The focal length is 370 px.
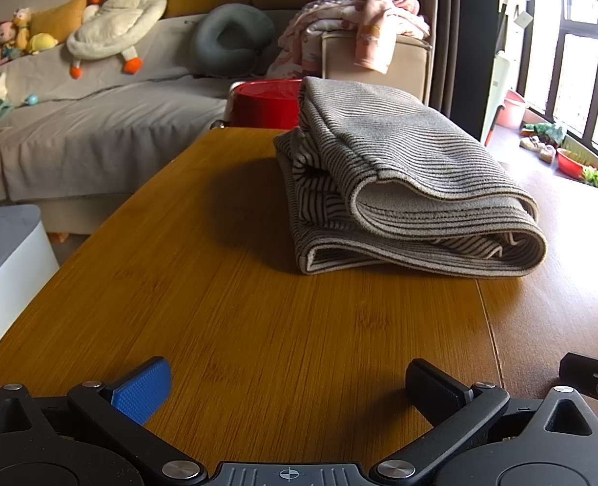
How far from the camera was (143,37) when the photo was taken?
4.110 feet

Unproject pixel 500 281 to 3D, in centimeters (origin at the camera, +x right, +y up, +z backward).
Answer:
(13.0, -2.2, -21.1)

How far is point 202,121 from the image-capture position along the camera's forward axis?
84.1 centimetres

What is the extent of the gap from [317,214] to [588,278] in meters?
0.22

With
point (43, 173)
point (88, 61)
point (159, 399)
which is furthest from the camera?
point (88, 61)

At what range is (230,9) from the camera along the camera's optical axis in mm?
1137

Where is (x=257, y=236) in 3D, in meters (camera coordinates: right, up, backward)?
(-0.027, 0.005, -0.242)

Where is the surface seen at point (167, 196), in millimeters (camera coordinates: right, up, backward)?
(-109, 41, -292)

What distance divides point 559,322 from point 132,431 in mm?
228

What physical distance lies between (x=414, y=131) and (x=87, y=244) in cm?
24.5

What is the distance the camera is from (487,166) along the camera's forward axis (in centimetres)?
22.0

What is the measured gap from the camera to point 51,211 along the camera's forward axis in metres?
1.02

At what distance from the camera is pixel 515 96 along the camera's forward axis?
299.4 centimetres

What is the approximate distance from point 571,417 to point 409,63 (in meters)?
0.80

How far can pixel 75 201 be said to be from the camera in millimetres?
998

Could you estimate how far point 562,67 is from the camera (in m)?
2.43

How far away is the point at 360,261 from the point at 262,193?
11.5cm

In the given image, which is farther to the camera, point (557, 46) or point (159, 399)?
point (557, 46)

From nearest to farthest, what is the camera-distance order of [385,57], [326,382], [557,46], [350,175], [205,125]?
[326,382]
[350,175]
[385,57]
[205,125]
[557,46]

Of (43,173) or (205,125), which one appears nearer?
(205,125)

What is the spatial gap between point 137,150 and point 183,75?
0.60 metres

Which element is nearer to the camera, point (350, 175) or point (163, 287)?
point (350, 175)

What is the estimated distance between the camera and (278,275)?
210 mm
